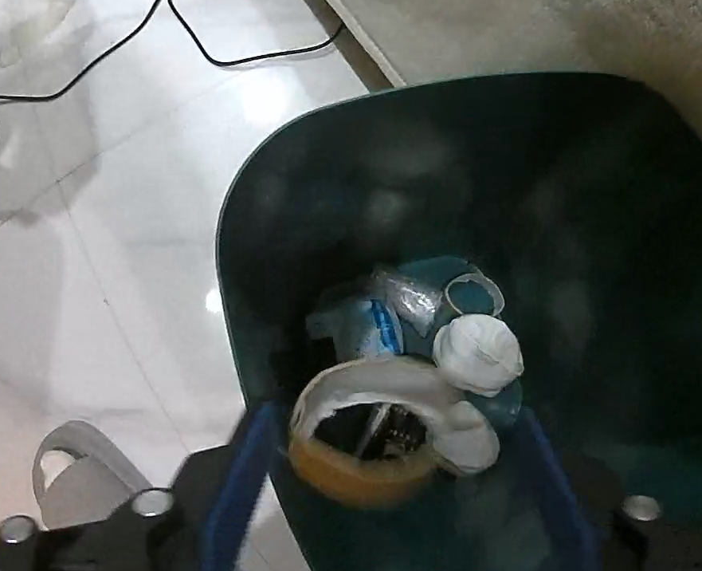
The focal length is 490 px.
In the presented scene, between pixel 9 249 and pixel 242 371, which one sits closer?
pixel 242 371

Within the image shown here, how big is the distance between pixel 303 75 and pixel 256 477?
45.4cm

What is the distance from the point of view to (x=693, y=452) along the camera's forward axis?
8.34 inches

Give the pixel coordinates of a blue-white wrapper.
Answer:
(374, 330)

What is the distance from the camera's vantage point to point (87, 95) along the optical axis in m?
0.453

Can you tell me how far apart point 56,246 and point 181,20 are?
0.920ft

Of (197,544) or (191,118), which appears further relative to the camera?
(191,118)

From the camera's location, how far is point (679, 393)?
0.226 m

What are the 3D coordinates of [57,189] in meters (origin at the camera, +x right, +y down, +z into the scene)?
(-0.304, -0.097, 0.434)

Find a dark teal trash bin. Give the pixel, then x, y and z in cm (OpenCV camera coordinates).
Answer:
(676, 250), at (16.0, -1.7, 20.3)

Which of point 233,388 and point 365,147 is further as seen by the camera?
point 233,388

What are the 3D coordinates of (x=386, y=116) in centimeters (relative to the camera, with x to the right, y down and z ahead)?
(1.2, -6.0, 16.5)

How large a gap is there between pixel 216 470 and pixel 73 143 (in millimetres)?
480

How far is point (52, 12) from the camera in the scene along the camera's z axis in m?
0.468

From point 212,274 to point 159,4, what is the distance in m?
0.337

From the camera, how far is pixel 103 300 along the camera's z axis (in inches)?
16.67

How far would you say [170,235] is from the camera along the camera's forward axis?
0.438 m

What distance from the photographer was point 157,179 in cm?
44.5

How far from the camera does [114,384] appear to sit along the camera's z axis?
413mm

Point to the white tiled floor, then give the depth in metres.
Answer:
(79, 250), 0.427 metres
